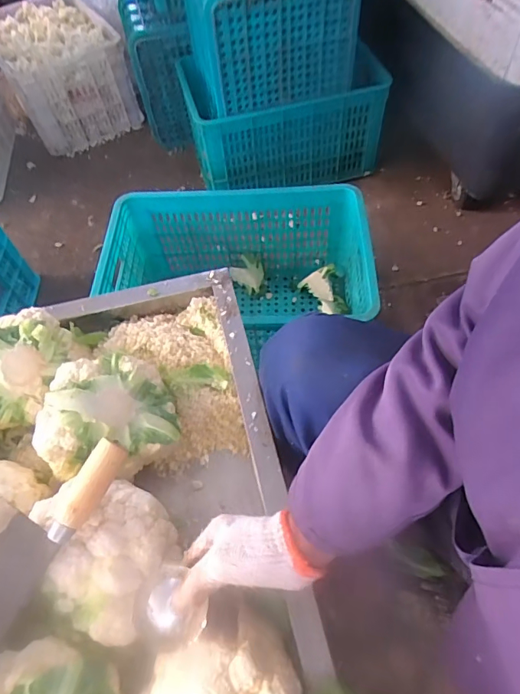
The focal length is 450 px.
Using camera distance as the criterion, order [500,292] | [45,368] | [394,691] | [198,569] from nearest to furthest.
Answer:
1. [500,292]
2. [198,569]
3. [45,368]
4. [394,691]

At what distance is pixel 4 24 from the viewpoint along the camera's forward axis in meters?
1.382

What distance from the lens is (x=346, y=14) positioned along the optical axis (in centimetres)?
98.8

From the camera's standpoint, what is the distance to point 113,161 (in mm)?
1372

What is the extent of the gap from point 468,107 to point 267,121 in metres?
0.572

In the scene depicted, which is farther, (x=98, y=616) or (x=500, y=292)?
(x=98, y=616)

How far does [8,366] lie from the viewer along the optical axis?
22.58 inches

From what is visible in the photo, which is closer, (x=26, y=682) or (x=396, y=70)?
(x=26, y=682)

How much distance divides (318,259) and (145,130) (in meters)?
0.746

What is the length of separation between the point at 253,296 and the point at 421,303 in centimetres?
42.7

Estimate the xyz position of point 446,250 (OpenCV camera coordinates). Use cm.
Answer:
(51.7, -26.6, 123.6)

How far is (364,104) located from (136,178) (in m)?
0.683

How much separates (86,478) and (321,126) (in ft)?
3.680

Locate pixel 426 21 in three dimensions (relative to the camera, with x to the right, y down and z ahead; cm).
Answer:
(38.6, -75.3, 102.3)

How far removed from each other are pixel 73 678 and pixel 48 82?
53.99 inches

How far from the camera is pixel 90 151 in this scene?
140.6 cm

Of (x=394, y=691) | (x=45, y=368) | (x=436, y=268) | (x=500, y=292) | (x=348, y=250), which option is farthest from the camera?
(x=436, y=268)

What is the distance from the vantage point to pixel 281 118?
3.729 feet

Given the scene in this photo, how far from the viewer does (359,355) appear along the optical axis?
444 mm

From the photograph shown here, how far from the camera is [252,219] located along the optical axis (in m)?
0.996

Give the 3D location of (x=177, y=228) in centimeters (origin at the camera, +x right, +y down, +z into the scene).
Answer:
(-18.6, -26.7, 101.5)

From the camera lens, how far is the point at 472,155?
1.332 meters

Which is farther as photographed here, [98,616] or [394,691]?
[394,691]
